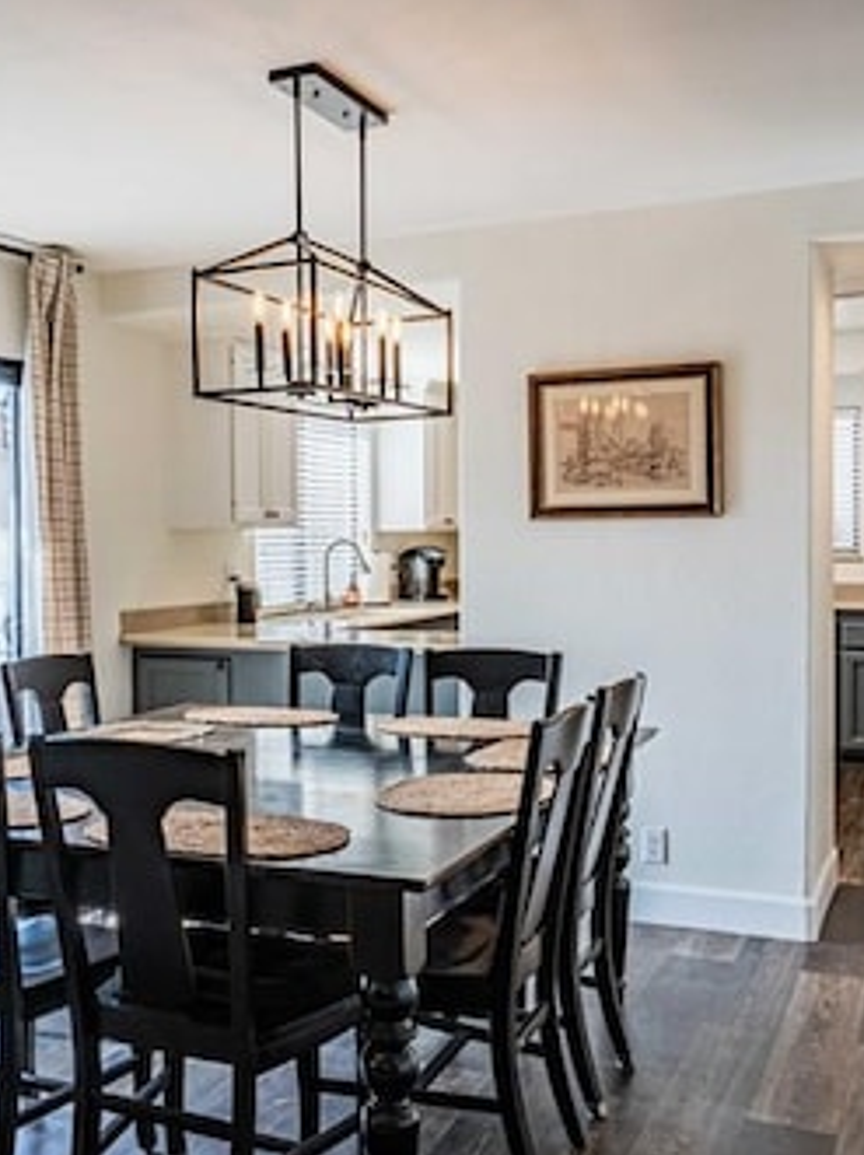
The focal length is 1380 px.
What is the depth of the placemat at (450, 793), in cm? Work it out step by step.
Opposite edges: (378, 796), (520, 796)
Real size ≈ 29.7 cm
Size in pixels = 520 - 378 = 142 px
Distance = focal length · real size / size in pixels = 1380 · 29.7 / 142 = 288.6 cm
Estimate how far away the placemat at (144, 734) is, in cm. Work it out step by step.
Opposite edges: (81, 732), (213, 732)
Real size ≈ 35.2 cm
Size in pixels = 213 - 81 = 132 px
Distance = focal length · real size / size in pixels = 1380 · 35.2 / 132 = 368.0 cm
